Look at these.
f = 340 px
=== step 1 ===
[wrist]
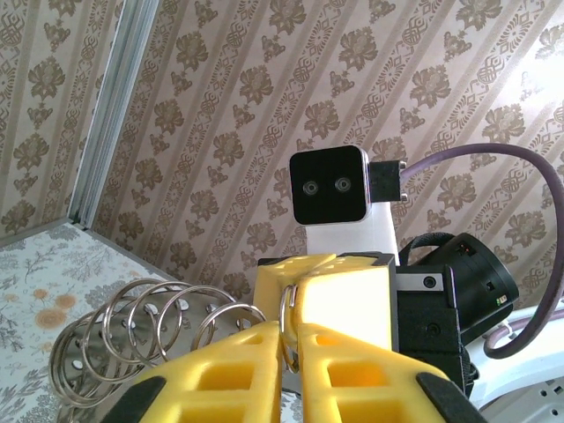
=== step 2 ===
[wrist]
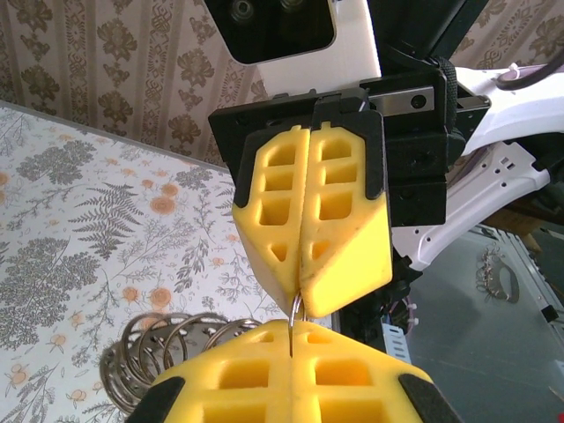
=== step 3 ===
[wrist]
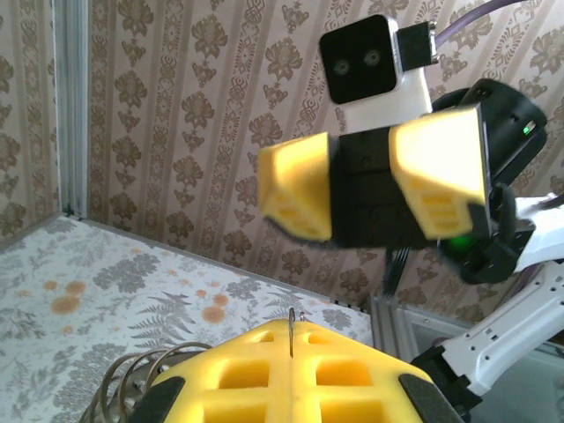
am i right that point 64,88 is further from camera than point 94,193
No

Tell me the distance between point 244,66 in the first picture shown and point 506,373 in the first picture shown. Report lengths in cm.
The distance is about 60.3cm.

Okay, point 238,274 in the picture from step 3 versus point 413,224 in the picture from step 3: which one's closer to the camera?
The nearer one is point 413,224 in the picture from step 3.

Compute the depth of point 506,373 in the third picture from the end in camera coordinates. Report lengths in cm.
Roughly 27.6cm from the viewpoint.

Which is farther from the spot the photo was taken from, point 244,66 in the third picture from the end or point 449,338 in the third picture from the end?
The more distant is point 244,66 in the third picture from the end.

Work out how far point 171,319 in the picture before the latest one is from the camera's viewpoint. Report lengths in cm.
Close to 45.4cm.

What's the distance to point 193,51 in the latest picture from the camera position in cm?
Roughly 63.4cm from the viewpoint.

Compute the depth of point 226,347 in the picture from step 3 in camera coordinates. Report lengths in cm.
7.6cm or so.

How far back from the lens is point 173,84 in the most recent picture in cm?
66.5cm from the camera.

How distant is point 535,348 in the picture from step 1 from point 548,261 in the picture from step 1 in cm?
44.9cm or so.

